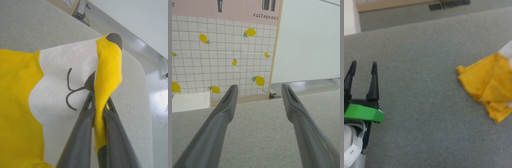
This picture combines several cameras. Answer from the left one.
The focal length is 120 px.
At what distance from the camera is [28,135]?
0.484 feet

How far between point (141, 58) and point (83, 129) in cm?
127.6

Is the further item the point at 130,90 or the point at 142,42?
the point at 142,42

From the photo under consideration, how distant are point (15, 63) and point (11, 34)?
0.237 feet

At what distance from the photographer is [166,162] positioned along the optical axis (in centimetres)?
88.2

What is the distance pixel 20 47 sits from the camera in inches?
8.04

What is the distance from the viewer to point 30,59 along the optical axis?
6.82 inches

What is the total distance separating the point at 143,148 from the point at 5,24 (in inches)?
15.52

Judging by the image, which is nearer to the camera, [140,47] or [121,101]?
[121,101]

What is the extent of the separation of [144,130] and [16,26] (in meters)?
0.374

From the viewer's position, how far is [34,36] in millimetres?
226

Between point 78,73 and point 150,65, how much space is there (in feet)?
4.376

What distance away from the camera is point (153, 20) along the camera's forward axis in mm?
895

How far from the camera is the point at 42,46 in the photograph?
226mm

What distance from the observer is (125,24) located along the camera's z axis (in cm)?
97.5

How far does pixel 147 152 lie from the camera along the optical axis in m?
0.276

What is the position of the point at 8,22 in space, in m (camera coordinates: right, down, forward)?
(-0.134, -0.109, 0.211)

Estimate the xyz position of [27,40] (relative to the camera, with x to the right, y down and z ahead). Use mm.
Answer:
(-101, -78, 216)

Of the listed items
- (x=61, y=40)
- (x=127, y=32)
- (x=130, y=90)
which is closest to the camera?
(x=61, y=40)

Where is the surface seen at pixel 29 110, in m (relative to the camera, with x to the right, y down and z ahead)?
(-0.067, 0.033, 0.148)

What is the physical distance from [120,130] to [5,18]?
0.851ft

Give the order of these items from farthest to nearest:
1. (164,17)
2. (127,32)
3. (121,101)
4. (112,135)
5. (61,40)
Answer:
(127,32)
(164,17)
(121,101)
(61,40)
(112,135)

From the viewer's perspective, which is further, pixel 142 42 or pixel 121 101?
pixel 142 42
